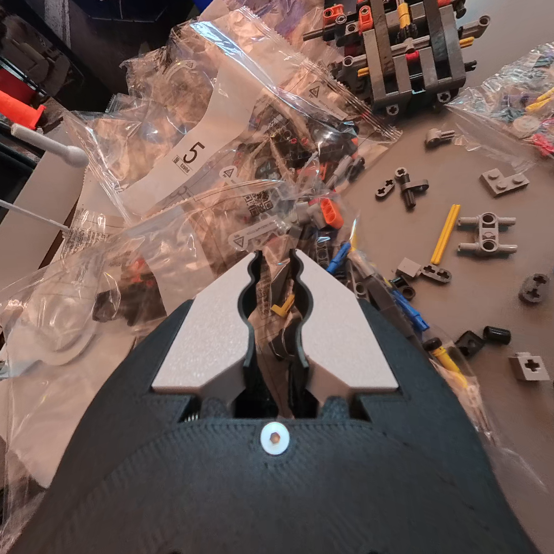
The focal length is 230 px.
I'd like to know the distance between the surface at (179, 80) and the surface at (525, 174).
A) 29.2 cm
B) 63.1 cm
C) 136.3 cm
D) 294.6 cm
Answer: A
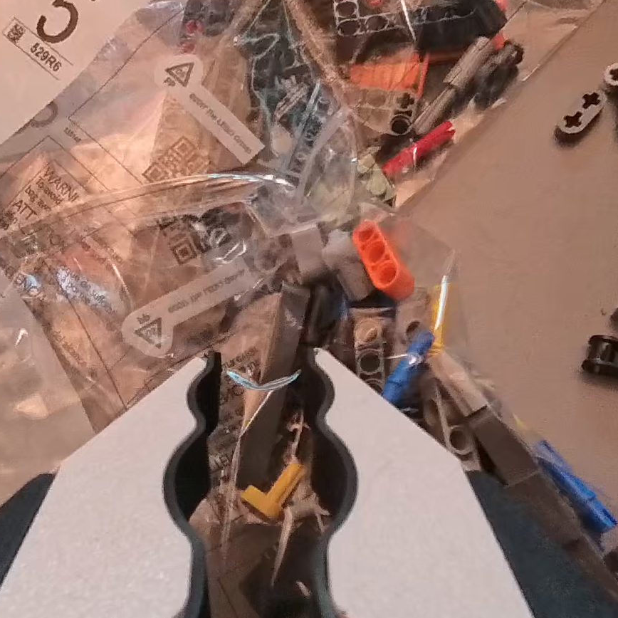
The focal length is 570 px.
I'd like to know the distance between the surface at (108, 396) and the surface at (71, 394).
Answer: 0.9 cm
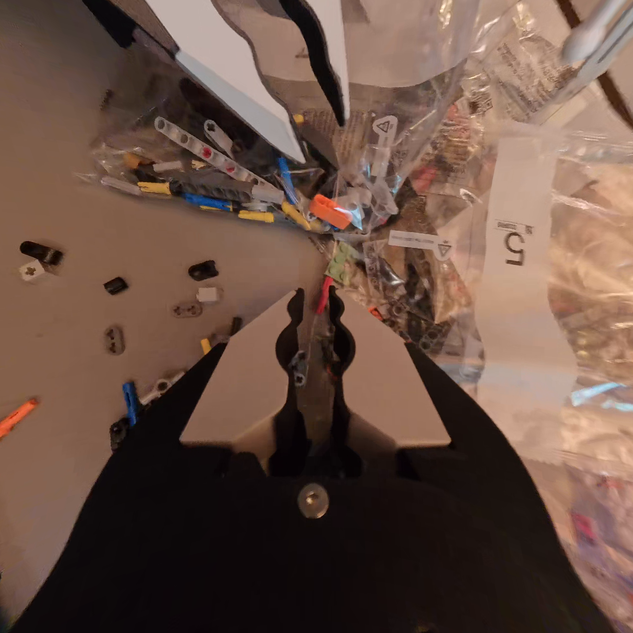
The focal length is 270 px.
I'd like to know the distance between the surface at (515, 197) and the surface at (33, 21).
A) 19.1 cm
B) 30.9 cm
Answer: B
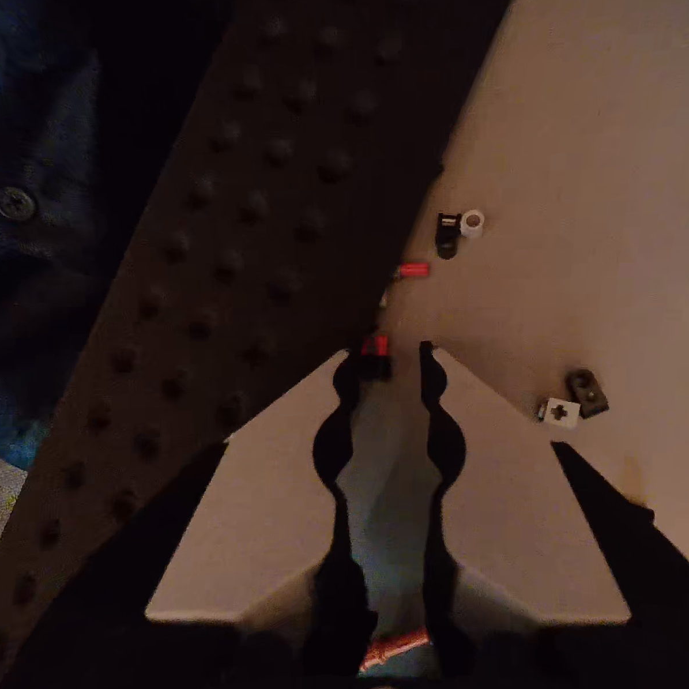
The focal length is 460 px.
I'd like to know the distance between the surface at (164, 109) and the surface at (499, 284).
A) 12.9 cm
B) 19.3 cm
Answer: B
